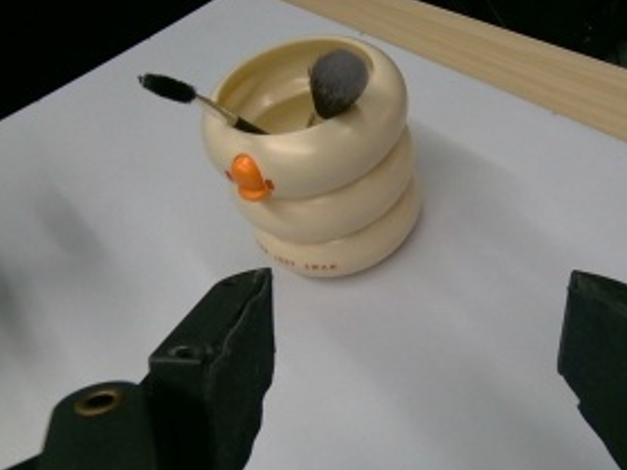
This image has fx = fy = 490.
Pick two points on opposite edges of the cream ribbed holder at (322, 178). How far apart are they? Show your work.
Physical size: about 12.8 cm
Edges: (272, 50), (377, 261)
Apparent size = sqrt((377 - 272)^2 + (261 - 50)^2) = 236 px
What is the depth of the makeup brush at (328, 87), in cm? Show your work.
Physical size: about 2.0 cm
Edges: (310, 86), (362, 89)
Apparent size = sqrt((362 - 310)^2 + (89 - 86)^2) = 52 px
Depth = focal length * physical size / apparent size = 490 * 2.0 / 52 = 18.8 cm
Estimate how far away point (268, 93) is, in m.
0.274
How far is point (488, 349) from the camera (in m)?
0.243
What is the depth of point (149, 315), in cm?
29.7
